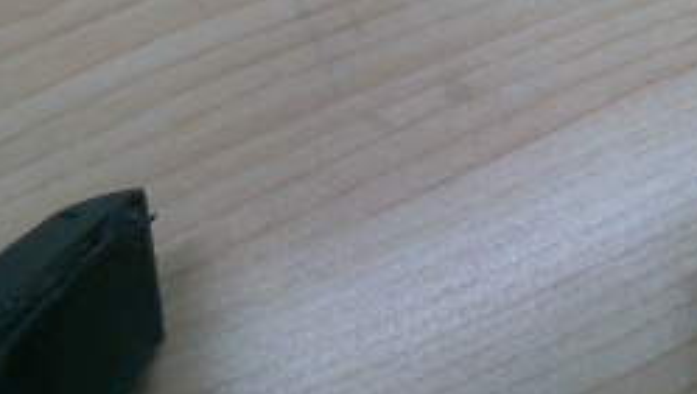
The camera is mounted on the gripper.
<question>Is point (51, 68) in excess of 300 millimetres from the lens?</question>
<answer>No.</answer>
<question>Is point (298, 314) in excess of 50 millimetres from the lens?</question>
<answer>Yes.</answer>
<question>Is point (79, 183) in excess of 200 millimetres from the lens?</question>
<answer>No.</answer>
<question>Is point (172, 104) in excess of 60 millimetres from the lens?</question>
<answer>Yes.</answer>
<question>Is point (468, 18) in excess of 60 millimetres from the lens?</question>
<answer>Yes.</answer>
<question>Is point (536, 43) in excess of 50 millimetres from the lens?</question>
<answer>Yes.</answer>
